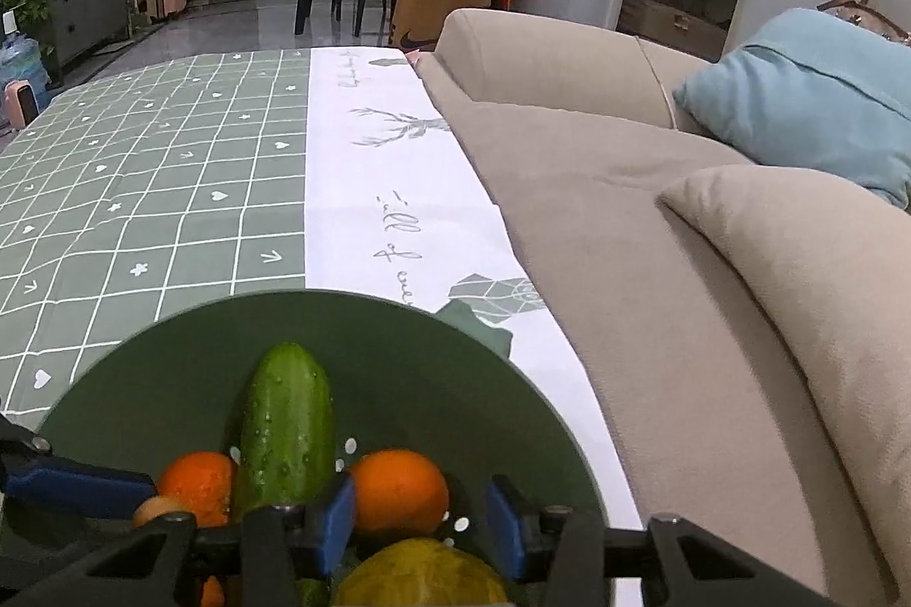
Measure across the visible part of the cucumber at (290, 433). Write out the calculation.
True size ~ 3.5 cm
Edges: (242, 428), (334, 439)
Size in pixels = sqrt((334 - 242)**2 + (439 - 428)**2) = 93 px
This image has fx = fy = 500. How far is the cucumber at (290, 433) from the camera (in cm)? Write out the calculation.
Depth = focal length * true size / size in pixels = 500 * 3.5 / 93 = 18.8 cm
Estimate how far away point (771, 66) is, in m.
0.55
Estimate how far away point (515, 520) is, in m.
0.10
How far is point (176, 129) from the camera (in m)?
0.47
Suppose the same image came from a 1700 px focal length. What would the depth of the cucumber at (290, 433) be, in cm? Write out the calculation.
Depth = focal length * true size / size in pixels = 1700 * 3.5 / 93 = 64.0 cm
